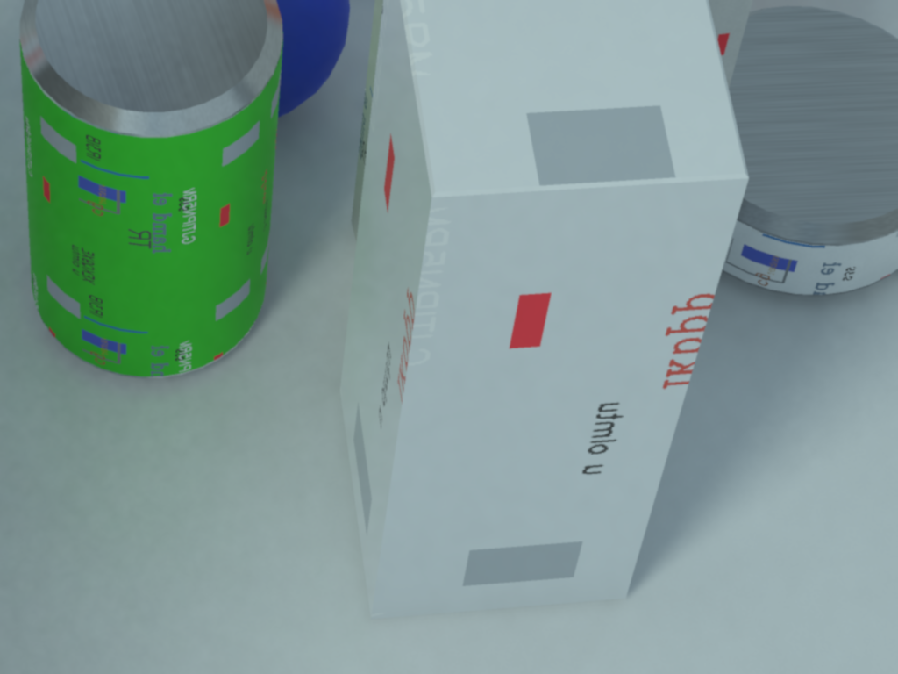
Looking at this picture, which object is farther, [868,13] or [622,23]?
[868,13]

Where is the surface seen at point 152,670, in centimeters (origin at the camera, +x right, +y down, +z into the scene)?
(-7.8, 8.8, 80.6)

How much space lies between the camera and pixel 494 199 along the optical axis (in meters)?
0.658

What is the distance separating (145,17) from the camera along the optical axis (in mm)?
768

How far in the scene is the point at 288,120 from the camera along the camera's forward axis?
0.906 m

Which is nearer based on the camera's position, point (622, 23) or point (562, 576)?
point (622, 23)

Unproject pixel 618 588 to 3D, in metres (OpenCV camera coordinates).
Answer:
(0.046, 0.068, 0.823)

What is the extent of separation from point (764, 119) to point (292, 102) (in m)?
0.135

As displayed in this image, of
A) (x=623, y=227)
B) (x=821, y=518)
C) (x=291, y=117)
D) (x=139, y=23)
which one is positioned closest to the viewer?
(x=623, y=227)

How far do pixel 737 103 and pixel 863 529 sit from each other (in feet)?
0.421

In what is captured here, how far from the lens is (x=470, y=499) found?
77.0 cm

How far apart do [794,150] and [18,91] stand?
0.228m

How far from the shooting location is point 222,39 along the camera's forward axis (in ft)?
2.514

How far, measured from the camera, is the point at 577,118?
26.30 inches

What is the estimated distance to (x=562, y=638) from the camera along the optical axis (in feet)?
2.696

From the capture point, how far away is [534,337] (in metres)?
0.708

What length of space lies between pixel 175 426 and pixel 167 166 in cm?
10.6

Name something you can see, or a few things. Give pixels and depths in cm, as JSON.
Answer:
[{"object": "can", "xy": [150, 175], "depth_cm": 76.8}]
